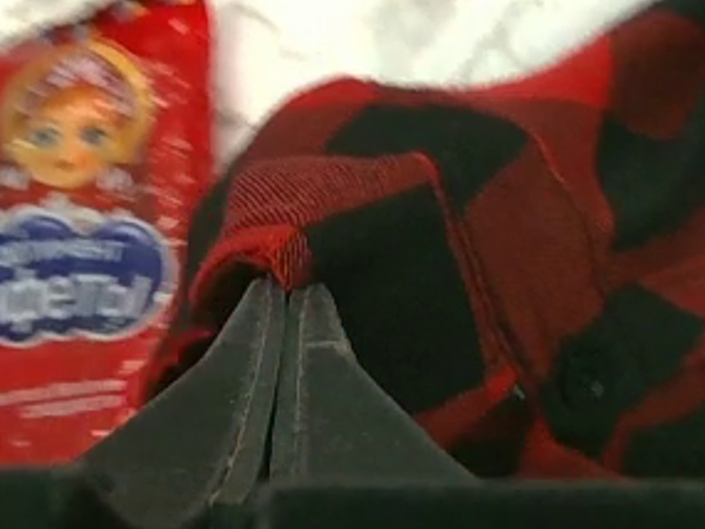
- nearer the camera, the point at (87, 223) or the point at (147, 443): The point at (147, 443).
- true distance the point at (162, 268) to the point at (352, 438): 31 cm.
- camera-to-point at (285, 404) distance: 10 cm.
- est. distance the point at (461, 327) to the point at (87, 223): 26 cm.
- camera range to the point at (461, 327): 17 cm.
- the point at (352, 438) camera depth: 9 cm.
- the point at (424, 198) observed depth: 16 cm.
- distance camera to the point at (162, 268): 39 cm.
